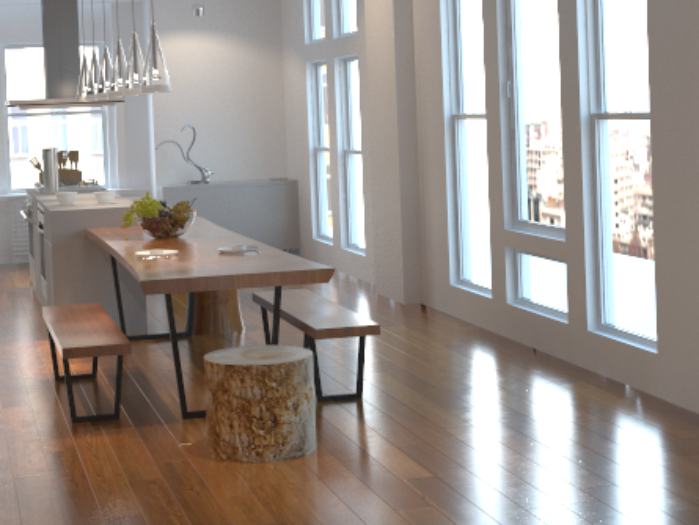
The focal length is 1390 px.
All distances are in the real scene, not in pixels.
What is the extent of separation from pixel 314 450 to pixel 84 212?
3.53m

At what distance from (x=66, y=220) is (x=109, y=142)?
4957 mm

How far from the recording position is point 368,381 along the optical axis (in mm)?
7333

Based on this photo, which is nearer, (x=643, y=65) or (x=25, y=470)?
(x=25, y=470)

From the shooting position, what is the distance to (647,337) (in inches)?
275

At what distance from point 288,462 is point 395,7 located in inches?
190

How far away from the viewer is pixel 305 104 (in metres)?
12.8

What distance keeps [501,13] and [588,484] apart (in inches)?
149

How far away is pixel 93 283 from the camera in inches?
352

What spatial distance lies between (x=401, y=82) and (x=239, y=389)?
4.56 metres

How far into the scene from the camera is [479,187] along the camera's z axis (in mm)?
8988

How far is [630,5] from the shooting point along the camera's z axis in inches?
274

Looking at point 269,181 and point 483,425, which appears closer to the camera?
point 483,425

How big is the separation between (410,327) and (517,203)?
1.16 meters

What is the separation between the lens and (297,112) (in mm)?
13125

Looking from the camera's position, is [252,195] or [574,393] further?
[252,195]

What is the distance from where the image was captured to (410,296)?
1000 centimetres

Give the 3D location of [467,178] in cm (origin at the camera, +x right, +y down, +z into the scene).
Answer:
(77, -55, 919)

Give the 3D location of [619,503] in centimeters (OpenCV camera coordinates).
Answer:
(95, 84, 507)

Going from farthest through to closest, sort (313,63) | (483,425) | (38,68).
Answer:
(38,68) → (313,63) → (483,425)

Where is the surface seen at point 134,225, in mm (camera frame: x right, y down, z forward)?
(-1398, -239, 8991)

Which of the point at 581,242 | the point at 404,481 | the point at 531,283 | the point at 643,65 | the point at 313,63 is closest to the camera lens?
the point at 404,481

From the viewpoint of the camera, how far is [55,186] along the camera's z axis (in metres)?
10.7
